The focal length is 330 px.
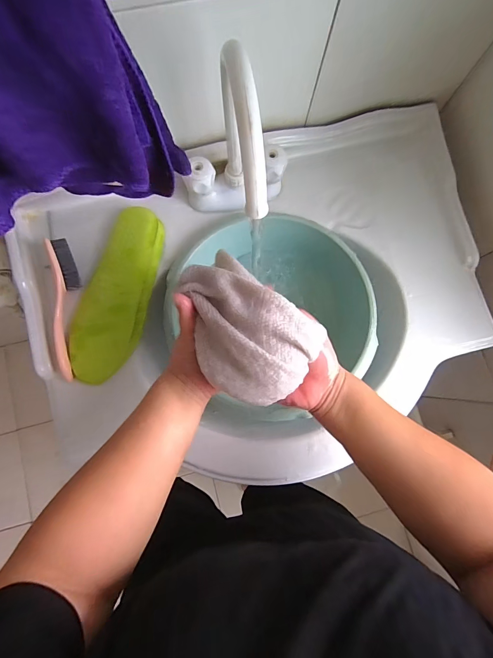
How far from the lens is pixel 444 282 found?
504 millimetres

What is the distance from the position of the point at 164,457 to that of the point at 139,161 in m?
0.258

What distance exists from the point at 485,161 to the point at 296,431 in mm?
497

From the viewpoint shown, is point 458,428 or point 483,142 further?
point 458,428

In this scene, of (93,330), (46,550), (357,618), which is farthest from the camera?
(93,330)

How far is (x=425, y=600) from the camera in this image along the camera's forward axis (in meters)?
0.199

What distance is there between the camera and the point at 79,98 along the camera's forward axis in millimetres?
186

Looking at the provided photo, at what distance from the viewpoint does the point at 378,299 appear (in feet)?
1.556

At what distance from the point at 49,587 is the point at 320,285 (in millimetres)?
474

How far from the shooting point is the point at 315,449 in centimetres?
43.5

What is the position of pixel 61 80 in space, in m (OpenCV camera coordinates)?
(-0.099, -0.133, 0.176)

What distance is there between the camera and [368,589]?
0.660 feet

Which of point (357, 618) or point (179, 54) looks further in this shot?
point (179, 54)

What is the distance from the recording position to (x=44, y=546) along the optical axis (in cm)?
24.9

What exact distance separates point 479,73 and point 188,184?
447 mm

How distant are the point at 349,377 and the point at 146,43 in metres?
0.403

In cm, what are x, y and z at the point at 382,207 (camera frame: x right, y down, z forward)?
(21.5, -19.3, 52.0)

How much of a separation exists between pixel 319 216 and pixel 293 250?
0.065 metres

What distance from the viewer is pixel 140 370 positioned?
1.492 feet

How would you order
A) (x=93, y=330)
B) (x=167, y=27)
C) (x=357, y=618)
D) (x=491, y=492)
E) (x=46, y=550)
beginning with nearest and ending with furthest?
(x=357, y=618) → (x=46, y=550) → (x=491, y=492) → (x=167, y=27) → (x=93, y=330)

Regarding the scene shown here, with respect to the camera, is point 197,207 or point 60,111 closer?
point 60,111

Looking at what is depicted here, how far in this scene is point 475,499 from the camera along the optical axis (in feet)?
0.888

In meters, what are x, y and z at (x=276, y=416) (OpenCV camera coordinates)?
(0.041, 0.118, 0.441)
